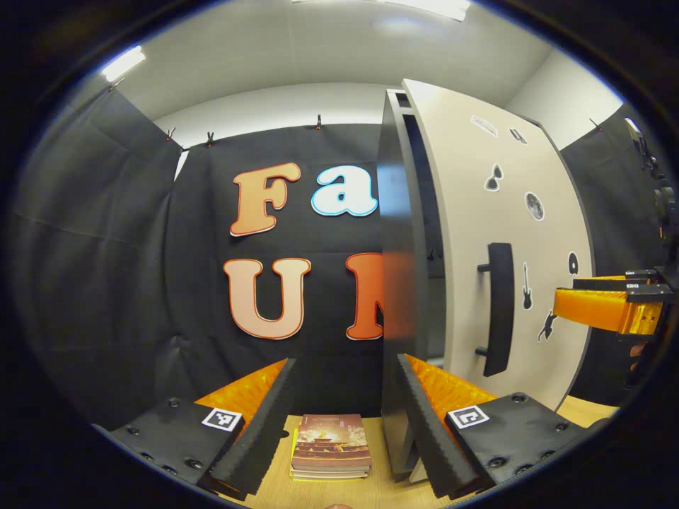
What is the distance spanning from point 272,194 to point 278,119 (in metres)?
0.710

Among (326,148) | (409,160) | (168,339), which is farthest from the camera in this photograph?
(326,148)

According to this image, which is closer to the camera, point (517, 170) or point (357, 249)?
point (517, 170)

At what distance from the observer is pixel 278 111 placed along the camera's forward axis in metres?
1.115

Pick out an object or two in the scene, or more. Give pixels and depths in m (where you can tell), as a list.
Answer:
- cabinet door (508, 233): 0.217 m
- wooden table (590, 408)

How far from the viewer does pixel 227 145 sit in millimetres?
890

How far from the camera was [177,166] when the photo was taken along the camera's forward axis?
2.742 feet

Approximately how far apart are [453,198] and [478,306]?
0.453ft

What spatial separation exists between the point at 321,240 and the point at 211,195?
54.2 cm

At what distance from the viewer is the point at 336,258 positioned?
707mm

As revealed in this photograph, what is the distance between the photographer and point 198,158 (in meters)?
0.860

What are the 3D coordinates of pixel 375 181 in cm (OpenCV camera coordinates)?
(12.8, -30.1, 77.3)

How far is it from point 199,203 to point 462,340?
995mm

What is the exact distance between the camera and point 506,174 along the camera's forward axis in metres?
0.229

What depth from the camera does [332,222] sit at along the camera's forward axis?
29.16 inches

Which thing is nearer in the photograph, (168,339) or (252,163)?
(168,339)

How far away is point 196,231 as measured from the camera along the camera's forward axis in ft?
2.518

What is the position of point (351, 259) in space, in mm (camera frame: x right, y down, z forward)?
(38, 19, 693)
